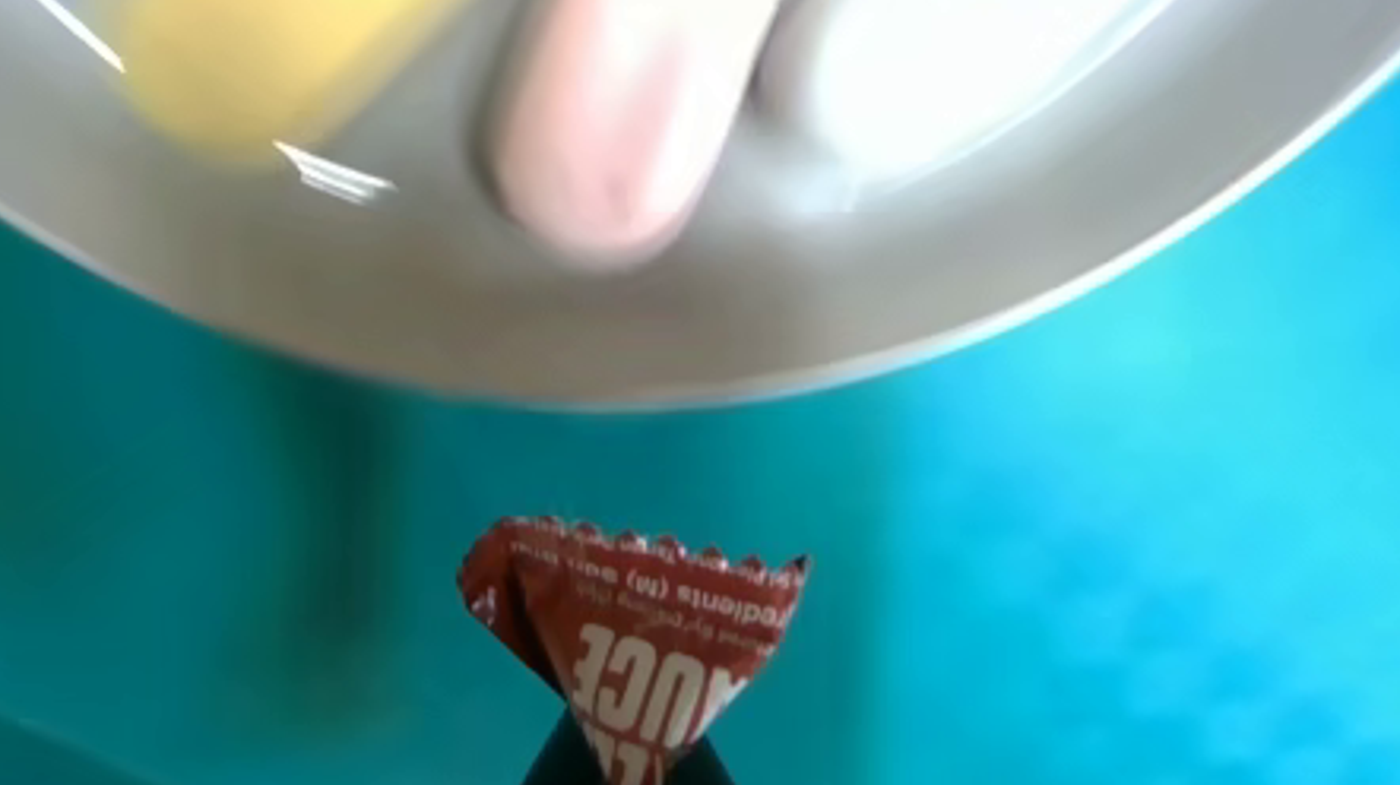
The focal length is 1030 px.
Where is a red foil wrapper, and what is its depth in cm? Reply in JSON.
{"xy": [644, 625], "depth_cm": 8.0}
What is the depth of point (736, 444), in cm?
13.9
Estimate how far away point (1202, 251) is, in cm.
13.4
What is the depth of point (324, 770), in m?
0.16
